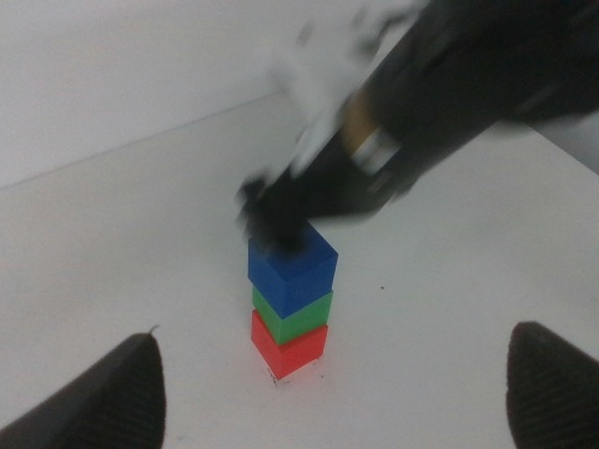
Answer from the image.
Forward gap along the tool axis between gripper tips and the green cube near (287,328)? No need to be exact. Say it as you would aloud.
thirty centimetres
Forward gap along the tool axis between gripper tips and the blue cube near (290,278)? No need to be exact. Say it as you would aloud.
twenty-seven centimetres
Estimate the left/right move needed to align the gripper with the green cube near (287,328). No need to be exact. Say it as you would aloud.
left by three centimetres
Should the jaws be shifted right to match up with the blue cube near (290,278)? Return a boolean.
false
